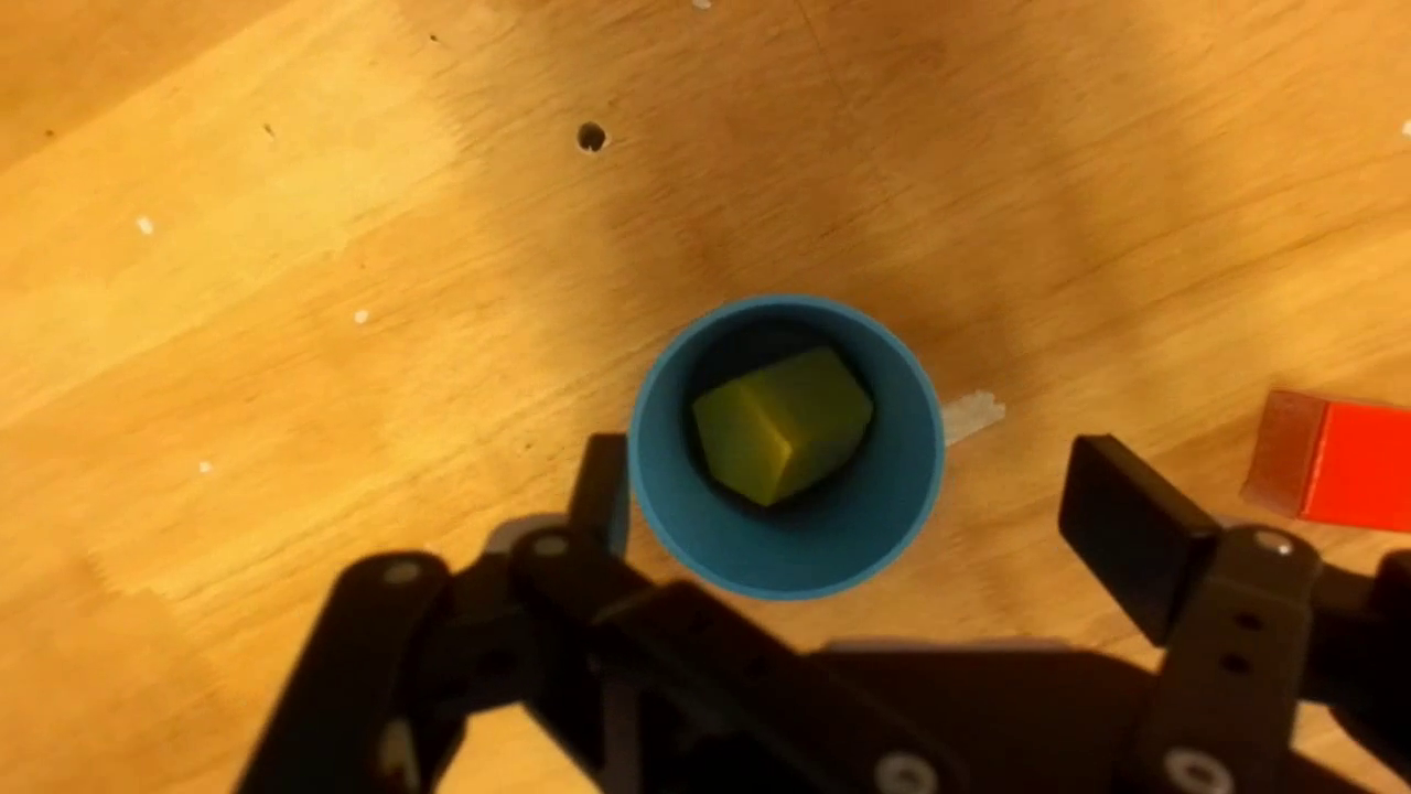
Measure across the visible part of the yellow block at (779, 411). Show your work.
True span ≈ 4.0 cm
Edges: (762, 367), (810, 487)
Apparent span = √((810 − 762)² + (487 − 367)²) = 129 px
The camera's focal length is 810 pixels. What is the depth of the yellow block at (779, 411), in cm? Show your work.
Distance = focal length × true span ÷ apparent span = 810 × 4.0 ÷ 129 = 25.1 cm
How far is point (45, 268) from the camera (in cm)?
30.0
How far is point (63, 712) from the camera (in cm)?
32.7
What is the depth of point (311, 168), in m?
0.289
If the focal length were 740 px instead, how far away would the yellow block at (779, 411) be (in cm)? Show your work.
Distance = focal length × true span ÷ apparent span = 740 × 4.0 ÷ 129 = 22.9 cm
